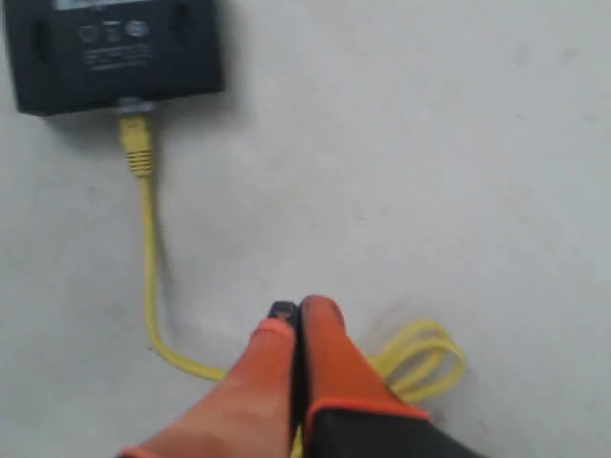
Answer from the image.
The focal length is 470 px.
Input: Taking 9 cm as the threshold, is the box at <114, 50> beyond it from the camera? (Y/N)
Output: Y
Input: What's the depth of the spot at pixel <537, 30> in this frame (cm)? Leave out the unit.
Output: 23.8
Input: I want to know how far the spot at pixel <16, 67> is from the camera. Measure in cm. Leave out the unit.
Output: 18.6
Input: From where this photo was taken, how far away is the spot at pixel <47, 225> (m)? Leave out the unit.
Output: 0.220
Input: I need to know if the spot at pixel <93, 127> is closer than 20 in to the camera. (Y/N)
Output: Y
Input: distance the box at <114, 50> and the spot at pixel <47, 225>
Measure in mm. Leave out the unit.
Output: 88
